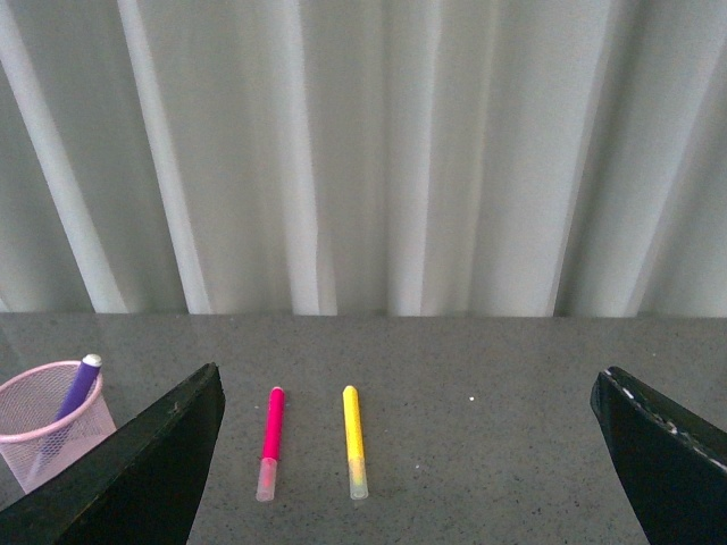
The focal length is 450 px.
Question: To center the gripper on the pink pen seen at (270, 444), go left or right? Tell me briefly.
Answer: Going by the photo, left.

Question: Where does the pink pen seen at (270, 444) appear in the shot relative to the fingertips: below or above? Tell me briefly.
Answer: The pink pen seen at (270, 444) appears below the fingertips in the shot.

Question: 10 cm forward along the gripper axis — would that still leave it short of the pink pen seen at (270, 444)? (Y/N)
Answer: Y

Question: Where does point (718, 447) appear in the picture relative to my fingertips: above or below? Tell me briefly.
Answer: Point (718, 447) appears below the fingertips in the picture.

